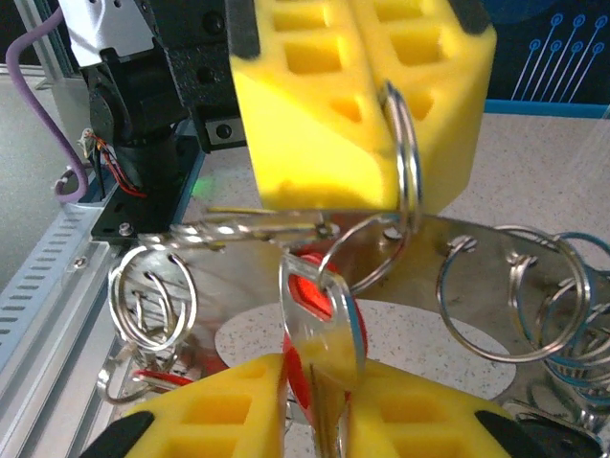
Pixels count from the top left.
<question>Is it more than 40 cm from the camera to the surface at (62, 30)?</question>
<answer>Yep</answer>
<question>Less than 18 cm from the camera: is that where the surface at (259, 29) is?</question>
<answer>Yep</answer>
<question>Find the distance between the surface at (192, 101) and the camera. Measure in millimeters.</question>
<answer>The camera is 126 mm from the surface at (192, 101).</answer>
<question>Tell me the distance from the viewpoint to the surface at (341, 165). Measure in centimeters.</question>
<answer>It's roughly 6.2 cm from the lens.</answer>
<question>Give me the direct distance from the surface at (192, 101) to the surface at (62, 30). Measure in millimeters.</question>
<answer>I get 605 mm.</answer>
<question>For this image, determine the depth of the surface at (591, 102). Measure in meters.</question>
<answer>I'd estimate 0.708 m.</answer>
